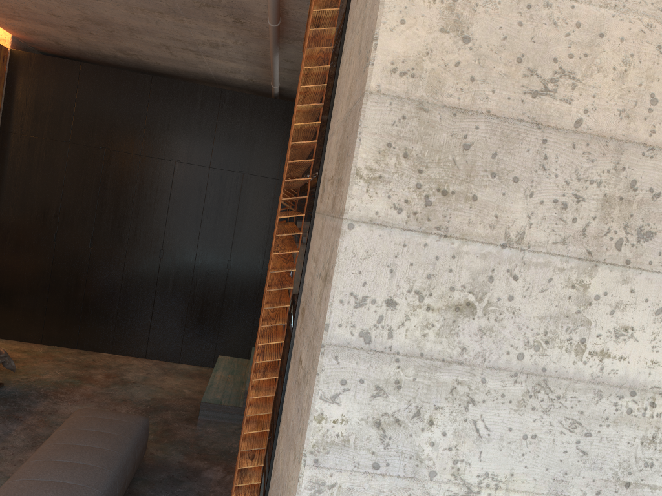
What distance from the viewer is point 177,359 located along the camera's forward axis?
6286 mm

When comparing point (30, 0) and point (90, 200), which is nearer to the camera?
point (30, 0)

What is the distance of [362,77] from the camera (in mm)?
955

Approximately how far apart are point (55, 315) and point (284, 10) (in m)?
4.22

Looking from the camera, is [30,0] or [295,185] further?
[30,0]

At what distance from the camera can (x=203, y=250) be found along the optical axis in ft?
20.4

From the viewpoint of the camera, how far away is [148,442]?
14.0ft

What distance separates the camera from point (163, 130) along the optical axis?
608cm

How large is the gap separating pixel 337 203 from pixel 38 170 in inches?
232

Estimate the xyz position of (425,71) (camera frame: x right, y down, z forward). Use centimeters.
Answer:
(15, -27, 89)

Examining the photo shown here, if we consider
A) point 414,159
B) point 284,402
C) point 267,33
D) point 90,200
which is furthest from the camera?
point 90,200

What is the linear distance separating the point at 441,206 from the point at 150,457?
377 cm

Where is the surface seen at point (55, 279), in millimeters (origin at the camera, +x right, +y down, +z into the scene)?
(-2928, 341, 6102)

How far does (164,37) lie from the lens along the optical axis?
16.2 feet

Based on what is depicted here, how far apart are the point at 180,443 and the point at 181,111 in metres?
3.44

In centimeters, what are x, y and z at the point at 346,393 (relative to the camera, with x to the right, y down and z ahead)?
(3, 23, 92)

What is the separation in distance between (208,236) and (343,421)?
216 inches

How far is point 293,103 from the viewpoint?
20.3ft

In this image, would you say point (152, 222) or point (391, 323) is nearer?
point (391, 323)

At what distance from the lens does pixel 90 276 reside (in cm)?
613

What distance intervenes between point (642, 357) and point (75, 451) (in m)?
3.07

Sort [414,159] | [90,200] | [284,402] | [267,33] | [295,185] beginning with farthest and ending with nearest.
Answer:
1. [90,200]
2. [267,33]
3. [295,185]
4. [284,402]
5. [414,159]

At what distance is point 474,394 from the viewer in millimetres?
938
